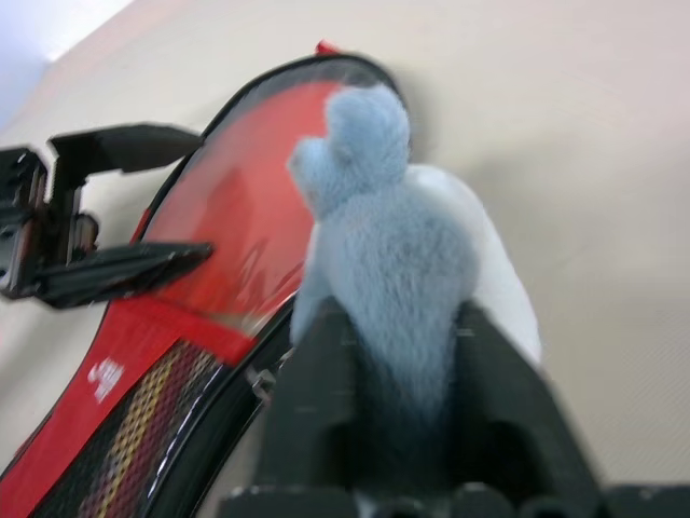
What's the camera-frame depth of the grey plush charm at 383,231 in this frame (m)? About 0.077 m.
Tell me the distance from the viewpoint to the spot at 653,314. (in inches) That's 4.4 in.
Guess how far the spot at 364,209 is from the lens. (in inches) About 3.3 in from the camera.
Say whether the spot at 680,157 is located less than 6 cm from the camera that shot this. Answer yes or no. no
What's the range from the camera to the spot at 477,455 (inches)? Its depth is about 2.5 in.
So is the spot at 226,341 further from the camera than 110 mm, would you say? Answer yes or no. yes
